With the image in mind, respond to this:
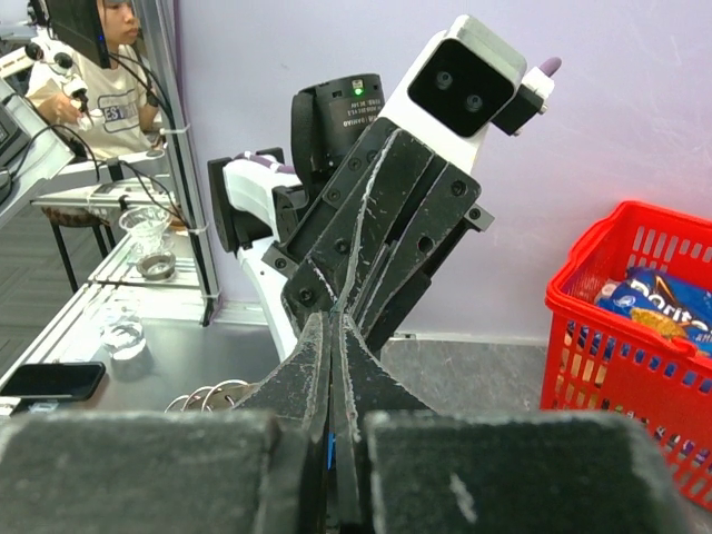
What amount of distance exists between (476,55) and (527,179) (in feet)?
1.91

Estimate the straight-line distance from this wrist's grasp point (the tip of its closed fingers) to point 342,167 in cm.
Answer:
10.7

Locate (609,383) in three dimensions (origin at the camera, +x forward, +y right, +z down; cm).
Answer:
(59.5, 31.0, 14.3)

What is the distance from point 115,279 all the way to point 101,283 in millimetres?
27

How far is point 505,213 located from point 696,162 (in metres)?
0.27

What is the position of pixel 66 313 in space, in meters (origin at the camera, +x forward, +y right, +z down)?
(0.902, -0.561, 0.089)

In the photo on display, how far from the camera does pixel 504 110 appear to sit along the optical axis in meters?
0.23

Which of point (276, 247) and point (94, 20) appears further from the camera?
point (94, 20)

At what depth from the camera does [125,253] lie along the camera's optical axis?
1.07 meters

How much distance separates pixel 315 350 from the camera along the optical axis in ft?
0.36

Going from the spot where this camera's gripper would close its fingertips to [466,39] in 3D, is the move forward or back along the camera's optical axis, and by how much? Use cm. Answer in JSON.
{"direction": "forward", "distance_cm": 6.2}

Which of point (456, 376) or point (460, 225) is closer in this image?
point (460, 225)

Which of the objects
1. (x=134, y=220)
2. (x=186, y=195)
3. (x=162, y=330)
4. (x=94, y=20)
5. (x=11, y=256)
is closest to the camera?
(x=94, y=20)

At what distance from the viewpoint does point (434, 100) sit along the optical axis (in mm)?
236

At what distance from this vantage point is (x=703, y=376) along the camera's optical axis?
1.631 ft

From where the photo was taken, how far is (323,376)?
9.5 centimetres

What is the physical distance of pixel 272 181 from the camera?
0.45 m

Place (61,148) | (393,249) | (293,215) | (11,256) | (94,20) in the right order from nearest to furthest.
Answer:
(393,249)
(293,215)
(94,20)
(61,148)
(11,256)

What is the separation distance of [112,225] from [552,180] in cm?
108.7

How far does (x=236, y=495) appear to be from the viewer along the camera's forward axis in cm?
3.2

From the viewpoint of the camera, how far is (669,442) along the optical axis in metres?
0.58

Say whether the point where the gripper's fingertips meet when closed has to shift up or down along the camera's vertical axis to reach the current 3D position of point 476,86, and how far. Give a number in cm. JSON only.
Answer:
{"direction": "up", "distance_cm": 10.1}

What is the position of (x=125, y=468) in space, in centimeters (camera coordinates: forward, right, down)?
(3.1, -1.5, 1.4)

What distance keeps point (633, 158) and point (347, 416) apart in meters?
0.79

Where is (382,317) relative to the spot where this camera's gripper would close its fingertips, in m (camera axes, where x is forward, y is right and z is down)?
(0.094, 0.021, 0.008)

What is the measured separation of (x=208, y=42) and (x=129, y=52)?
114 millimetres

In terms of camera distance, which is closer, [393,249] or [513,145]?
[393,249]
